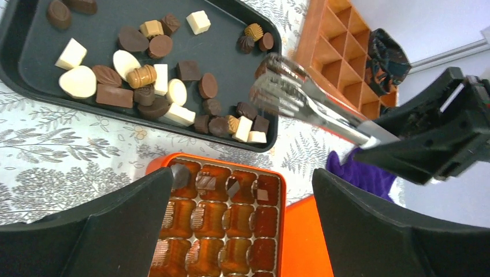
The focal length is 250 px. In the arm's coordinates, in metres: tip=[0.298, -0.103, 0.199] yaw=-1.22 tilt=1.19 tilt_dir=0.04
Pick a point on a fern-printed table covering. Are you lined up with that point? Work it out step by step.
Fern-printed table covering: at (75, 153)
Spot straight below the gripper: (147, 183)
Offset right in the image ≈ -0.077 m
Offset up in the image ≈ 0.029 m
Image right, in the arm's axes = (cos(yaw), sin(yaw)) = (cos(-1.22), sin(-1.22)) = (0.344, -0.939)
Image up, in the arm's axes = (-sin(yaw), cos(yaw)) = (0.939, 0.344)
Move = offset right * image right + offset up * image up = -0.077 * (0.344, -0.939) + 0.029 * (0.939, 0.344) = (0.001, 0.082) m
New position = tip + move = (0.298, -0.103) + (0.001, 0.082) = (0.299, -0.021) m
Length of the move = sqrt(0.001^2 + 0.082^2) = 0.082 m
Lined up (within 0.02 m)? 0.082 >= 0.02, so no
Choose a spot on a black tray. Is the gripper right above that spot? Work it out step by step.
Black tray: at (33, 42)
Spot straight below the gripper: (147, 183)
Offset right in the image ≈ -0.126 m
Offset up in the image ≈ 0.137 m
Image right, in the arm's axes = (cos(yaw), sin(yaw)) = (cos(-1.22), sin(-1.22)) = (0.344, -0.939)
Image up, in the arm's axes = (-sin(yaw), cos(yaw)) = (0.939, 0.344)
Move = offset right * image right + offset up * image up = -0.126 * (0.344, -0.939) + 0.137 * (0.939, 0.344) = (0.085, 0.165) m
New position = tip + move = (0.298, -0.103) + (0.085, 0.165) = (0.383, 0.062) m
Length of the move = sqrt(0.085^2 + 0.165^2) = 0.186 m
Lined up (within 0.02 m)? 0.186 >= 0.02, so no
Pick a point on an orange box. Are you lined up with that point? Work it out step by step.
Orange box: at (260, 181)
Spot straight below the gripper: (147, 183)
Offset right in the image ≈ 0.144 m
Offset up in the image ≈ 0.007 m
Image right, in the arm's axes = (cos(yaw), sin(yaw)) = (cos(-1.22), sin(-1.22)) = (0.344, -0.939)
Image up, in the arm's axes = (-sin(yaw), cos(yaw)) = (0.939, 0.344)
Move = offset right * image right + offset up * image up = 0.144 * (0.344, -0.939) + 0.007 * (0.939, 0.344) = (0.056, -0.133) m
New position = tip + move = (0.298, -0.103) + (0.056, -0.133) = (0.354, -0.236) m
Length of the move = sqrt(0.056^2 + (-0.133)^2) = 0.144 m
Lined up (within 0.02 m)? 0.144 >= 0.02, so no
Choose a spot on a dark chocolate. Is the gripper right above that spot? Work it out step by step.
Dark chocolate: at (114, 96)
Spot straight below the gripper: (147, 183)
Offset right in the image ≈ -0.049 m
Offset up in the image ≈ 0.093 m
Image right, in the arm's axes = (cos(yaw), sin(yaw)) = (cos(-1.22), sin(-1.22)) = (0.344, -0.939)
Image up, in the arm's axes = (-sin(yaw), cos(yaw)) = (0.939, 0.344)
Move = offset right * image right + offset up * image up = -0.049 * (0.344, -0.939) + 0.093 * (0.939, 0.344) = (0.070, 0.078) m
New position = tip + move = (0.298, -0.103) + (0.070, 0.078) = (0.368, -0.025) m
Length of the move = sqrt(0.070^2 + 0.078^2) = 0.105 m
Lined up (within 0.02 m)? 0.105 >= 0.02, so no
